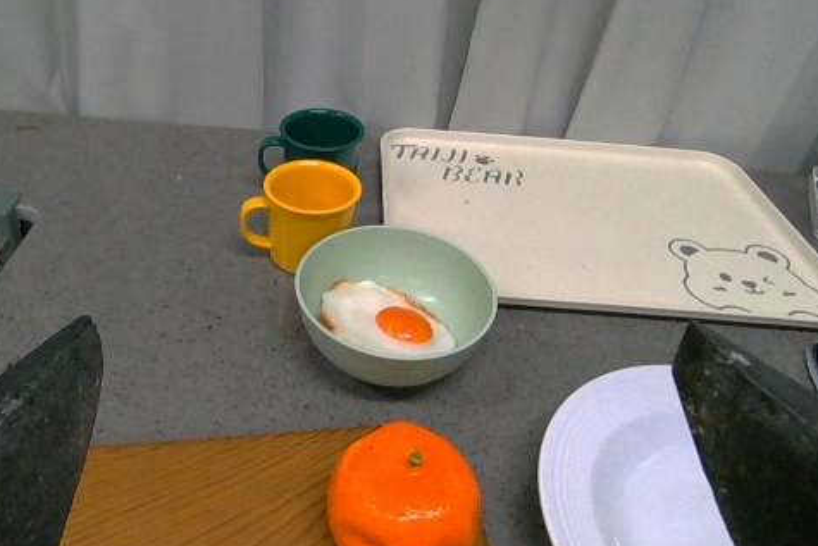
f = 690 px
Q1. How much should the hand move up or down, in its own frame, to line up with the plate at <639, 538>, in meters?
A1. The up/down offset of the plate at <639, 538> from the tool axis, in gripper coordinates, is 0.274 meters down.

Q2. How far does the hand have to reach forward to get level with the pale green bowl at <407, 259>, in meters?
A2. Approximately 0.352 meters.

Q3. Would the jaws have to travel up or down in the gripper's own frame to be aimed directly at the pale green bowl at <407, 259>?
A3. It's down.

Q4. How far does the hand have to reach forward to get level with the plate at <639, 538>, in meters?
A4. Approximately 0.157 meters.

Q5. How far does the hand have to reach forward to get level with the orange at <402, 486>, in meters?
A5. Approximately 0.135 meters.

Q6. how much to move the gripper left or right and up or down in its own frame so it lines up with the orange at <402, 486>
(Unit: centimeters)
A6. Move the gripper 2.9 centimeters right and 20.2 centimeters down.

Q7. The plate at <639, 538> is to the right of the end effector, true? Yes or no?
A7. Yes.

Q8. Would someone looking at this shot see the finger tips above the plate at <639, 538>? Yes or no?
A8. Yes.

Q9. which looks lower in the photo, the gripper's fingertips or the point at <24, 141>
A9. In the photo, the gripper's fingertips appear lower than the point at <24, 141>.

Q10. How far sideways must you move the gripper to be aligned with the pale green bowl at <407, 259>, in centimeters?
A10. Maybe 5.6 centimeters right.

